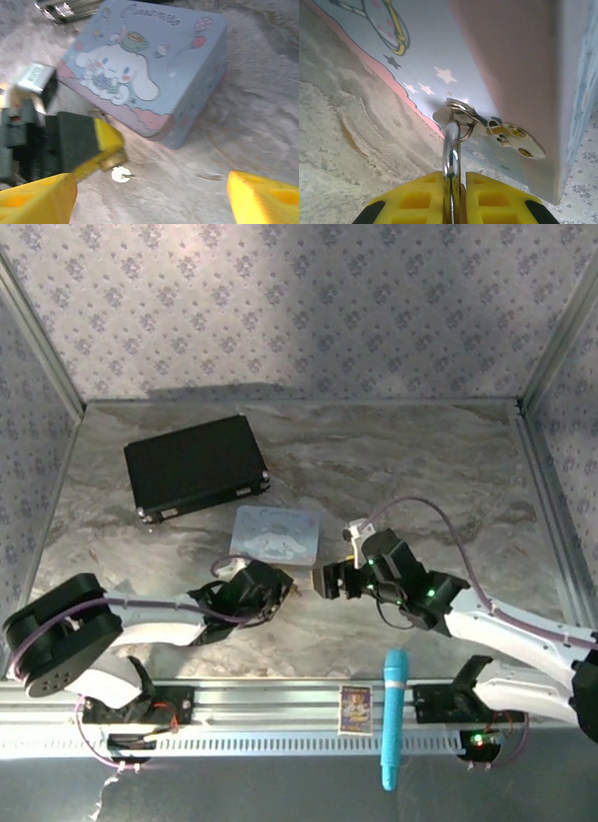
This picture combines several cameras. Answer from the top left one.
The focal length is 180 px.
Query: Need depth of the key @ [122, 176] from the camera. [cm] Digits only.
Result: 22.3
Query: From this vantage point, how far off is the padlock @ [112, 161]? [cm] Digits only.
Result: 18.7
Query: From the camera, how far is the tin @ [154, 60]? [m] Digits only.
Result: 0.172
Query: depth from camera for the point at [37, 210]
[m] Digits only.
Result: 0.064
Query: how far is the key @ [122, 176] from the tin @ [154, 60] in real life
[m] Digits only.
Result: 0.142
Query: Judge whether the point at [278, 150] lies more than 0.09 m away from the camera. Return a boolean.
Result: True
